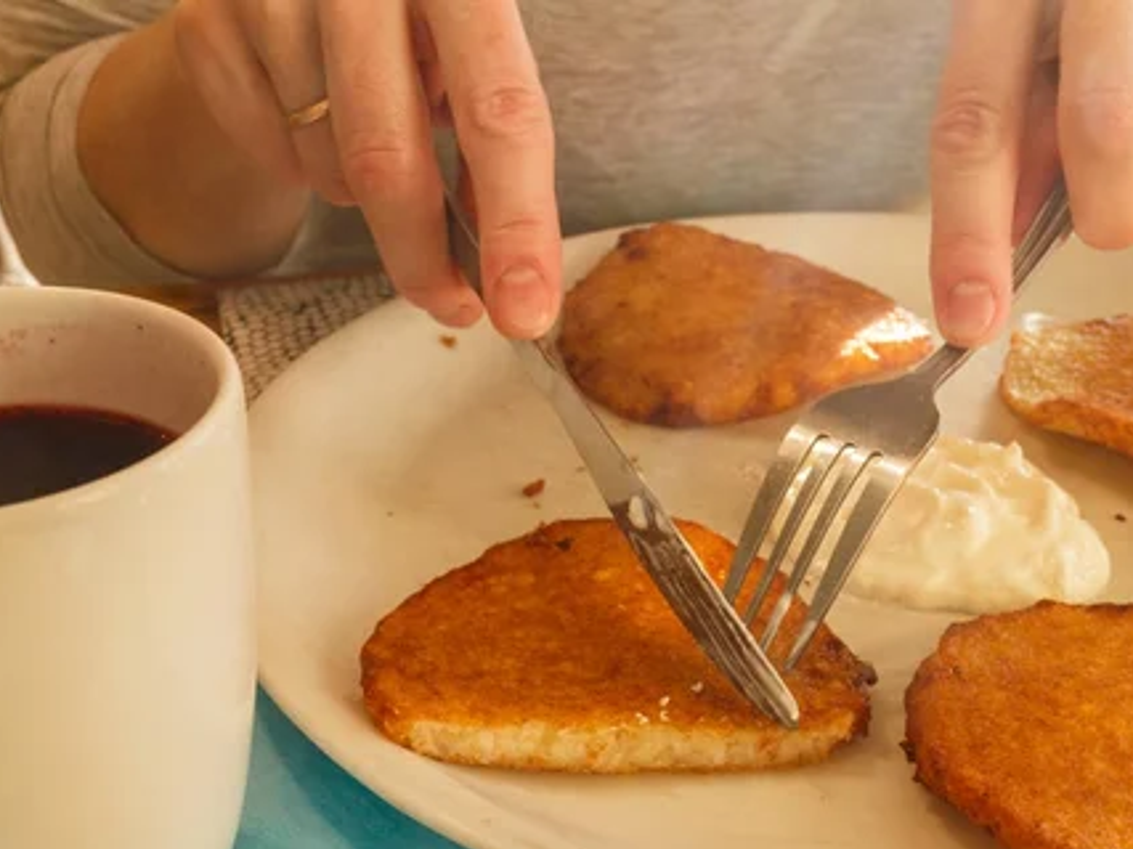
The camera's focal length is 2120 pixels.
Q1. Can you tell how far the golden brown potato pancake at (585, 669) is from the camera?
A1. ~40.3 cm

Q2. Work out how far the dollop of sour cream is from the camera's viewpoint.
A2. ~45.6 cm

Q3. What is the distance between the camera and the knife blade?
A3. ~41.7 cm

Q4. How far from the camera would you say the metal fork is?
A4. ~45.1 cm

